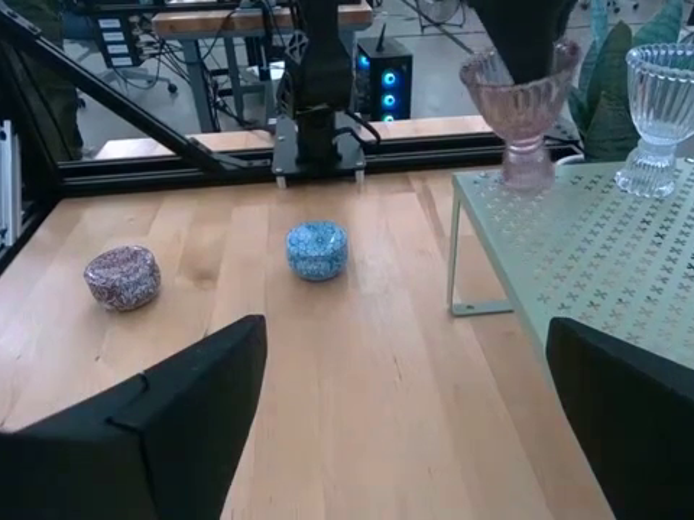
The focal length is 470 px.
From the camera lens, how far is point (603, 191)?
1.090 feet

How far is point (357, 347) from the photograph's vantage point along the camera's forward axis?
0.402 m

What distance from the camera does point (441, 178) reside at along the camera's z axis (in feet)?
2.098

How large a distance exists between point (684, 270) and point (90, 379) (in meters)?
0.430

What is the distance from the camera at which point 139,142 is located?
2.481 ft

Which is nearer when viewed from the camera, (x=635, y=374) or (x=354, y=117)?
(x=635, y=374)

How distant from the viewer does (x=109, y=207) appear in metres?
0.608

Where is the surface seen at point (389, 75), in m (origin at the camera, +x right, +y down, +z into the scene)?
(0.246, -1.045, 2.642)

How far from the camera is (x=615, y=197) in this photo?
0.324 m

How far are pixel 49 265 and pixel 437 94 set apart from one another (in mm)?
3161

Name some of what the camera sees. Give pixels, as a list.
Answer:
- pink glass holder (524, 98)

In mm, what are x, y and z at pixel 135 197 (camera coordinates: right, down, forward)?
(-277, -83, 626)

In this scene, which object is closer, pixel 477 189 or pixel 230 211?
pixel 477 189

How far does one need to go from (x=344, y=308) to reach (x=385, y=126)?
445 millimetres

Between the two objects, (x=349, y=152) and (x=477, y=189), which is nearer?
(x=477, y=189)

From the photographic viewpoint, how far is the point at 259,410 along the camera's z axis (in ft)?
1.169

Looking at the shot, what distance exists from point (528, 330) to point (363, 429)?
159mm

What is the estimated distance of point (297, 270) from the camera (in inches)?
18.42
